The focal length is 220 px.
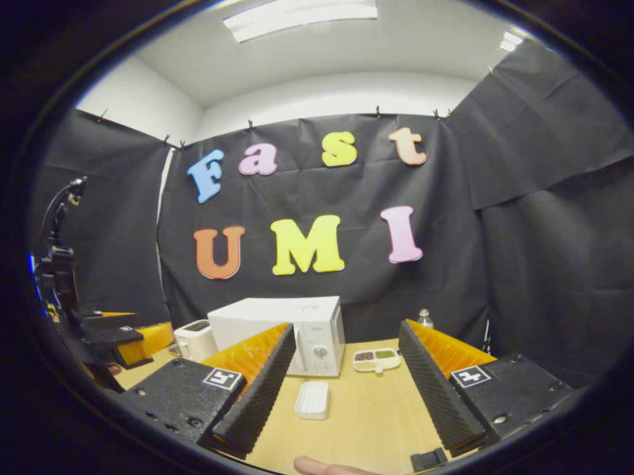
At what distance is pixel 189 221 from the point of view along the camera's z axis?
3.346 feet

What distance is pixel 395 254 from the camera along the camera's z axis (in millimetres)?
932

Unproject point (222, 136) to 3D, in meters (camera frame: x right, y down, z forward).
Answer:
(-0.640, -0.745, 1.128)

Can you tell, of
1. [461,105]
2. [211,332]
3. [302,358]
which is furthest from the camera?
[461,105]

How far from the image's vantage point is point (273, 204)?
108.2 cm

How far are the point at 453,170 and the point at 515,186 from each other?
0.42 m

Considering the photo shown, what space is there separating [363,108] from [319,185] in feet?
2.36

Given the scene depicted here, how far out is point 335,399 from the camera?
1.299 feet

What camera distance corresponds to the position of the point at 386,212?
38.35 inches

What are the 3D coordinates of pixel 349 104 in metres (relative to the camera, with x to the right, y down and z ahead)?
(0.260, -1.408, 1.574)

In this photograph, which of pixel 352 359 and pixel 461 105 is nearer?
pixel 352 359

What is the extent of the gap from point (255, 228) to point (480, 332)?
1.34 meters

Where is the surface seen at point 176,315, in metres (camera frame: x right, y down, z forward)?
(-0.805, 0.482, 0.907)

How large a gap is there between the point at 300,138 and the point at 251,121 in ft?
1.24

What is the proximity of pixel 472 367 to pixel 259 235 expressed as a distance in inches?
41.93

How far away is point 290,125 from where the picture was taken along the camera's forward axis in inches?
45.54

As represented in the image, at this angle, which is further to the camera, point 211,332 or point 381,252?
point 381,252

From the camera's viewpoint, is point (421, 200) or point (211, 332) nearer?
point (211, 332)

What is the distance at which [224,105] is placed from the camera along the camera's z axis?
6.236ft

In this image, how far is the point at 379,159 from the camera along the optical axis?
1031 mm

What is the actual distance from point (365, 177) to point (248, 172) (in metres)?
0.65

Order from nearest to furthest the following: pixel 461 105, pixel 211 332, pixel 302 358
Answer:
1. pixel 302 358
2. pixel 211 332
3. pixel 461 105

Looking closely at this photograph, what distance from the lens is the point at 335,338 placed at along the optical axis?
22.19 inches
